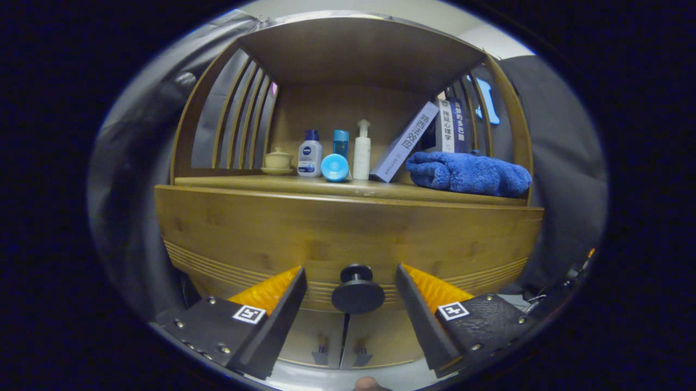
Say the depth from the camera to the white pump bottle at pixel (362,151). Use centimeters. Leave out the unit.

44.1

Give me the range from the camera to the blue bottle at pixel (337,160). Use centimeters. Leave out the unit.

18.4

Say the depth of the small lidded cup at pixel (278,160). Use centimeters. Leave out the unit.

39.0

